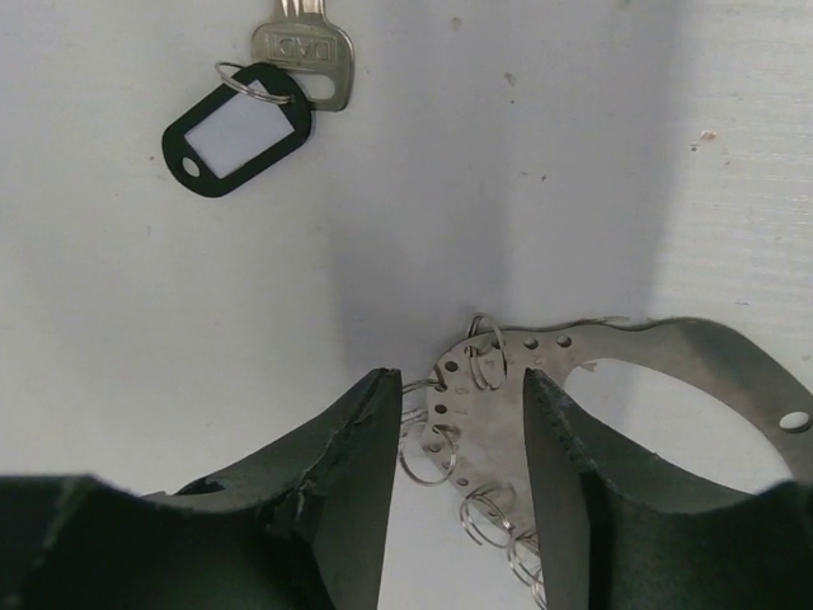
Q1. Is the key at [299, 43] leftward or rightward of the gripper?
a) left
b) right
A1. a

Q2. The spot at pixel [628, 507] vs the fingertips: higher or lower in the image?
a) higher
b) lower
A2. b

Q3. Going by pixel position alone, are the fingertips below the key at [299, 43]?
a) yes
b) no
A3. a

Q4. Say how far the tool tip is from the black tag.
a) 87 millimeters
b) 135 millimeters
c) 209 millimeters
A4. a

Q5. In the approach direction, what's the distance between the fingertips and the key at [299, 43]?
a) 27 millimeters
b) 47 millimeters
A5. b

